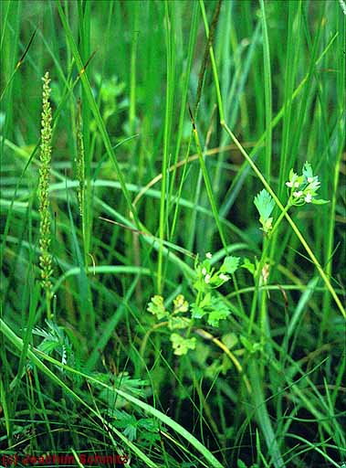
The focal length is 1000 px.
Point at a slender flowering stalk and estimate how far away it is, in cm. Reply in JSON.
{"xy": [44, 195], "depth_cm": 64.4}
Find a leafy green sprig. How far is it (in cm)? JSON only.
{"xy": [199, 306], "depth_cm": 69.6}
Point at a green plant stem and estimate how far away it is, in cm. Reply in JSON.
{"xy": [260, 272], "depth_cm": 69.6}
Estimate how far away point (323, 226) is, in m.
0.831
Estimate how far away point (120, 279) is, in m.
0.865
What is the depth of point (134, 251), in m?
0.887
